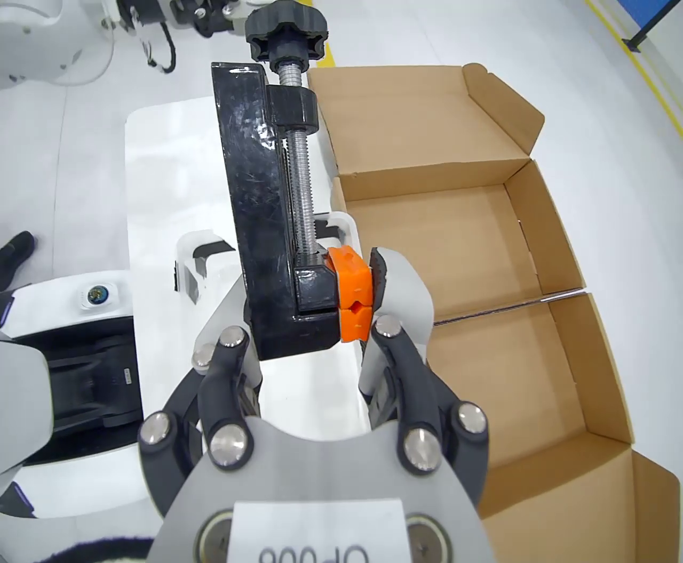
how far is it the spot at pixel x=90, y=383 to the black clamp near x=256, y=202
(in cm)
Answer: 86.1
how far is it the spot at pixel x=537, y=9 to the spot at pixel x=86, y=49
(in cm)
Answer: 282.8
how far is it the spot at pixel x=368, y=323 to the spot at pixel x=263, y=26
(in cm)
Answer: 12.0
